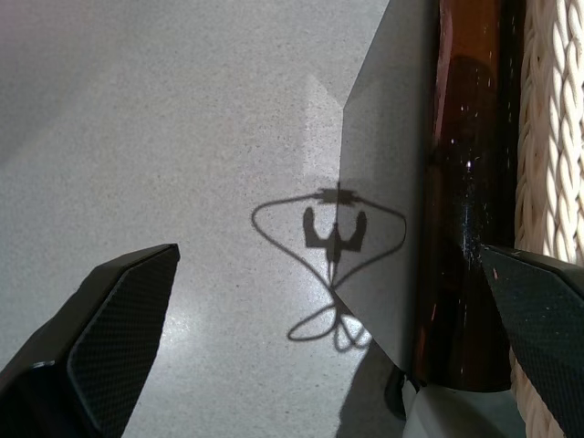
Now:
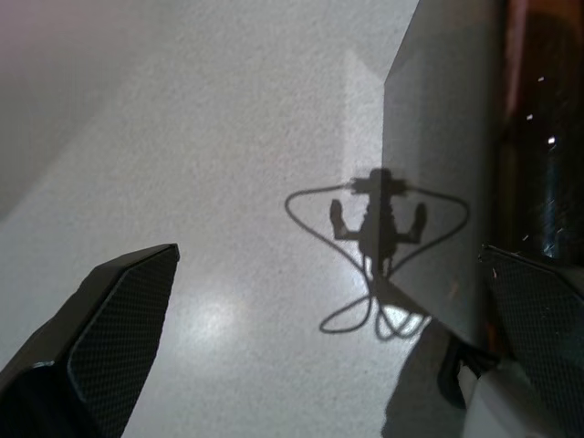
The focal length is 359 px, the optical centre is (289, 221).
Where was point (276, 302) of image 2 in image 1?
[232, 316]
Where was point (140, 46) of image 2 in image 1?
[104, 54]
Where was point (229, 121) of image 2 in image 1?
[192, 135]
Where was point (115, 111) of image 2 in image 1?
[74, 117]
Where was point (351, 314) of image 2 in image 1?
[305, 329]
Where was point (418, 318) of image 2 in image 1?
[368, 334]
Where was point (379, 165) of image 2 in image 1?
[335, 186]
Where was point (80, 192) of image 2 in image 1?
[32, 197]
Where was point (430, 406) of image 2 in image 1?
[377, 418]
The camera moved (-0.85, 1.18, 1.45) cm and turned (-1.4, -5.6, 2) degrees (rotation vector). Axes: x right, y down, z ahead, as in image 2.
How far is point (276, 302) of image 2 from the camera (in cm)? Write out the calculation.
Match in image 1: (232, 316)
Lens distortion: small
With the camera's turn undone = (232, 316) rotated by (1.4, 5.6, -2) degrees = (271, 307)
Shift in x = 271 - 276 = -5 px, too small to triangulate
Depth by eye ~ 56.5 cm
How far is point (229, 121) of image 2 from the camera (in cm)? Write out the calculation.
Match in image 1: (192, 135)
Lens distortion: small
With the camera's turn undone = (192, 135) rotated by (1.4, 5.6, -2) degrees = (225, 130)
Shift in y = 130 - 121 = 9 px, too small to triangulate
Depth by eye ~ 58.7 cm
